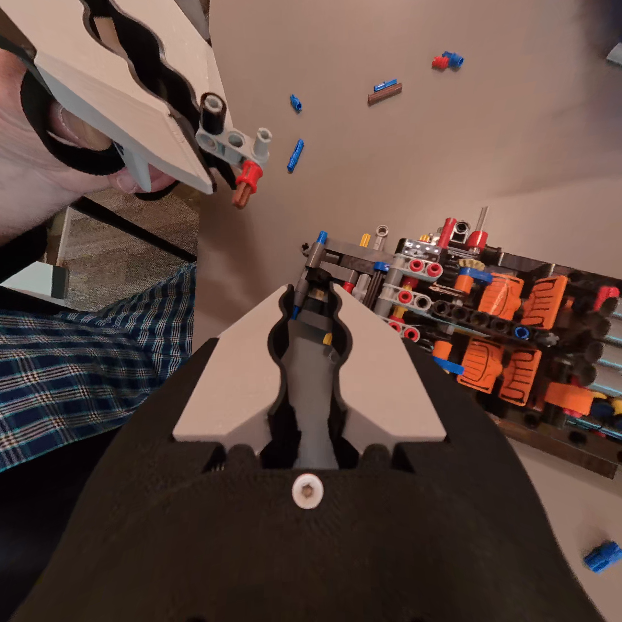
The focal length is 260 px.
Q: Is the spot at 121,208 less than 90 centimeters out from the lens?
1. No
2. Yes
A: 1
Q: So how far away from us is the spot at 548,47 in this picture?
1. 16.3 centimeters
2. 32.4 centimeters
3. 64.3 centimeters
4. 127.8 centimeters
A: 1
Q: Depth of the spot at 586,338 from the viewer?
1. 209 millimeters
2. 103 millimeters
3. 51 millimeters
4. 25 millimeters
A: 2
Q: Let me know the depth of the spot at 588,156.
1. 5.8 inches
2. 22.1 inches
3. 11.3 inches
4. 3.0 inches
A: 1
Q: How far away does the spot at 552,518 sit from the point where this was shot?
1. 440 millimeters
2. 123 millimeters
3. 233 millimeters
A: 2
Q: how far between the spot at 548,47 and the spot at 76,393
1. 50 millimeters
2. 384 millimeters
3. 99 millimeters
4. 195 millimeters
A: 2
